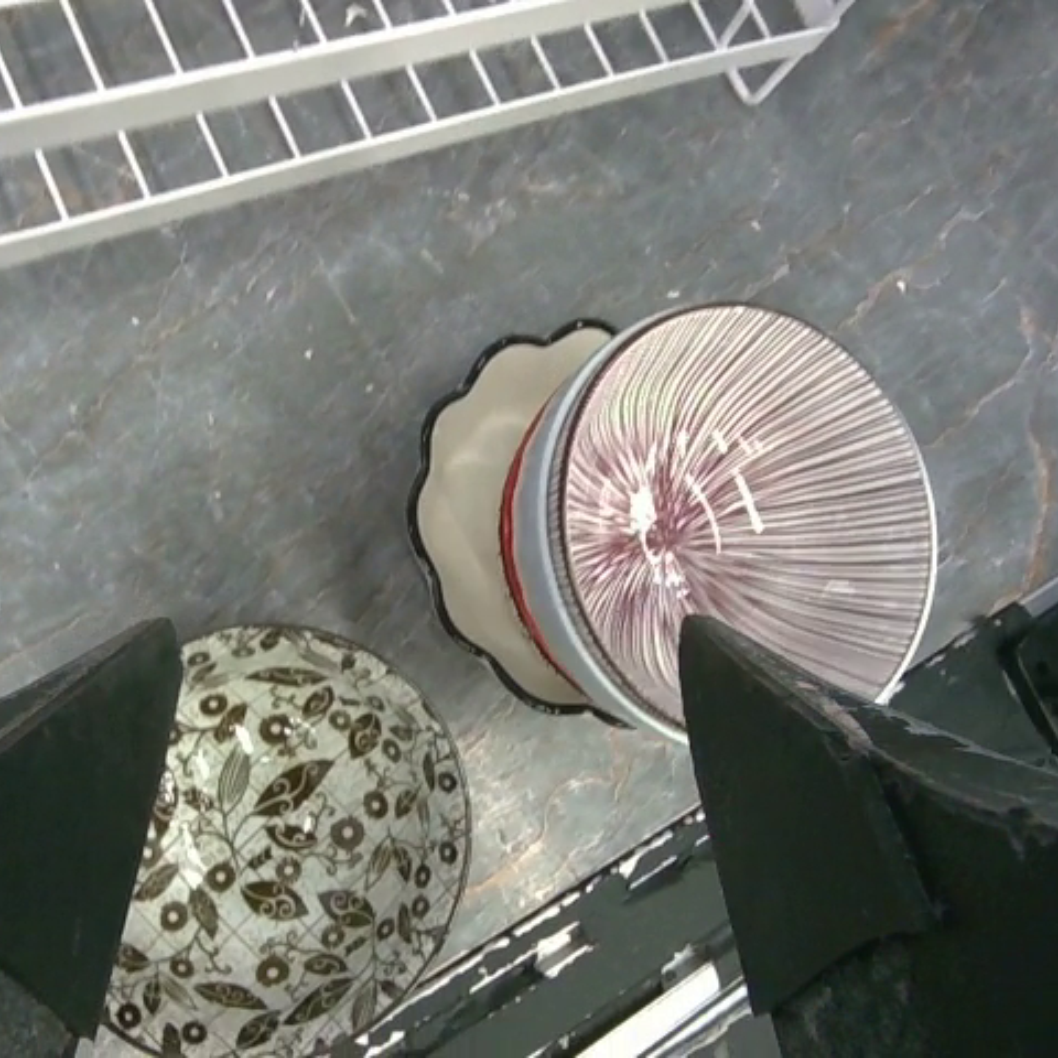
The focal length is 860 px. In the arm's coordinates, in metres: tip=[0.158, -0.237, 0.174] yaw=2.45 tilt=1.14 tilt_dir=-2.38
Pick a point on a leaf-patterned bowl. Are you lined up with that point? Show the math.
Leaf-patterned bowl: pixel (305, 865)
Spot straight below the gripper: (323, 686)
Offset right in the picture ≈ -0.002 m
Offset up in the picture ≈ -0.056 m
Picture right, in the arm's axes = (cos(yaw), sin(yaw)) = (cos(2.45), sin(2.45)) = (-0.770, 0.638)
Picture up, in the arm's axes = (-sin(yaw), cos(yaw)) = (-0.638, -0.770)
Move = offset right × picture right + offset up × picture up = -0.002 × (-0.770, 0.638) + (-0.056) × (-0.638, -0.770) = (0.037, 0.042) m
Target = tip + move = (0.158, -0.237) + (0.037, 0.042) = (0.195, -0.195) m
Length of the move = √(0.037² + 0.042²) = 0.056 m
Lined up (within 0.02 m)? 0.056 ≥ 0.02, so no
